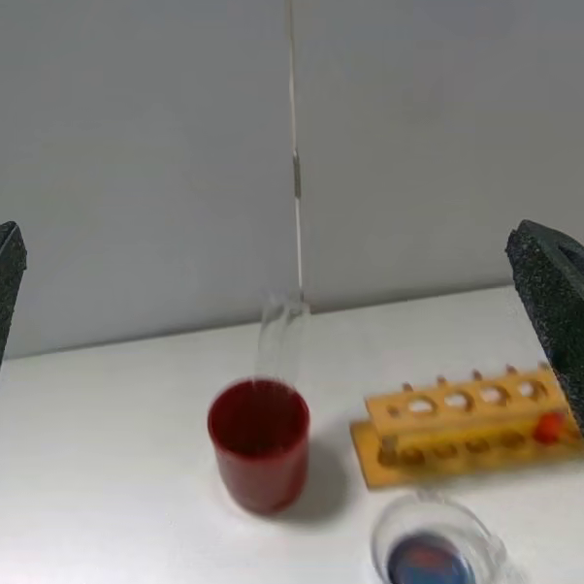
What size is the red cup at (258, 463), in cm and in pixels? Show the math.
True size ≈ 11.3 cm
Endpoints: (258, 376), (258, 512)
Size in the image = 512 - 376 = 136 px
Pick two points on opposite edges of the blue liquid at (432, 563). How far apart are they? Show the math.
True size ≈ 6.0 cm
Endpoints: (387, 563), (467, 563)
Size in the image = 467 - 387 = 80 px
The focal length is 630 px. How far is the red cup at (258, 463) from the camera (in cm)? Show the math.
Distance from the camera = focal length * true size / size in the image = 630 * 11.3 / 136 = 52.3 cm
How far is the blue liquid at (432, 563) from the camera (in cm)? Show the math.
Distance from the camera = focal length * true size / size in the image = 630 * 6.0 / 80 = 47.2 cm
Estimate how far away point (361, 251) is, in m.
0.659
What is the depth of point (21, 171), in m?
0.563
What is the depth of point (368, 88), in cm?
54.0
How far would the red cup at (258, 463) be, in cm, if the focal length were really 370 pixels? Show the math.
Distance from the camera = focal length * true size / size in the image = 370 * 11.3 / 136 = 30.7 cm
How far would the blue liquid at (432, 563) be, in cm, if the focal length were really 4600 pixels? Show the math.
Distance from the camera = focal length * true size / size in the image = 4600 * 6.0 / 80 = 345.0 cm
